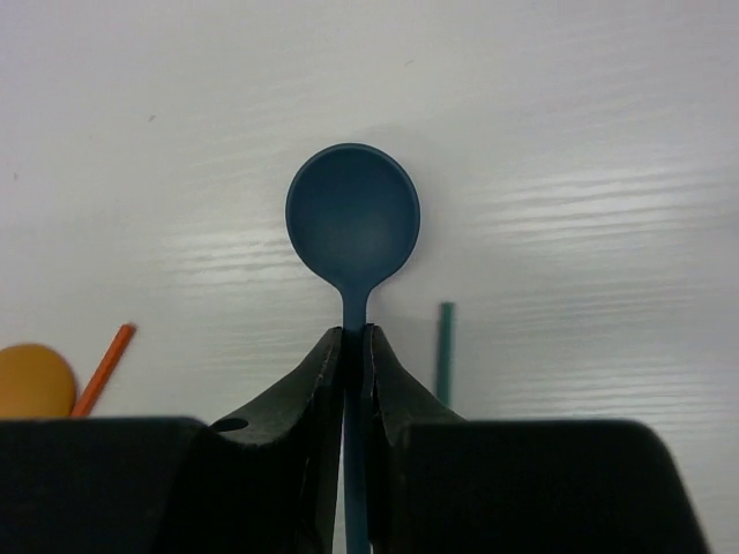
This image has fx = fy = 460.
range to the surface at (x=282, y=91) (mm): 161
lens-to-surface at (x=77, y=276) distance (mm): 173
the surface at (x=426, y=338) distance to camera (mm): 159
